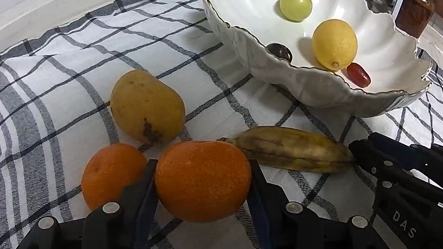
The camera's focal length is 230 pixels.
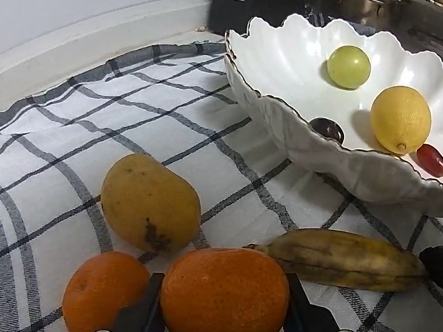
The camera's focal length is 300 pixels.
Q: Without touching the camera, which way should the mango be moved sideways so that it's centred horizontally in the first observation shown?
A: Right.
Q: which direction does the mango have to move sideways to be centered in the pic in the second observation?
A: Right.
